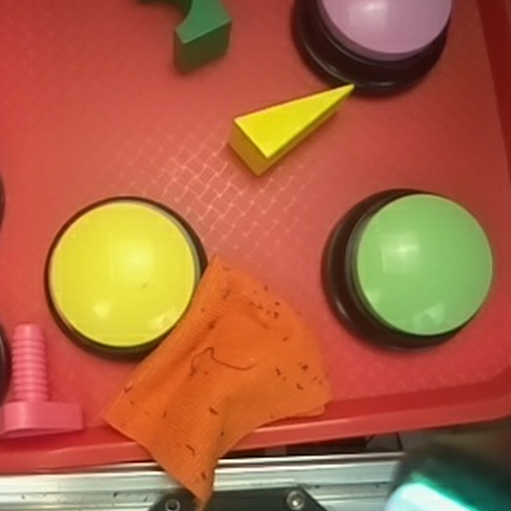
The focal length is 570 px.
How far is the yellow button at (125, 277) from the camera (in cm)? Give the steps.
True span: about 7.5 cm
Edge pixels: (54, 242), (186, 308)
Span in the image = sqrt((186 - 54)^2 + (308 - 242)^2) = 148 px
Distance = focal length * true span / span in the image = 570 * 7.5 / 148 = 28.9 cm
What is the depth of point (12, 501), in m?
0.289
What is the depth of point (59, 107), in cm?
32.3
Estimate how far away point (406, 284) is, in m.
0.280
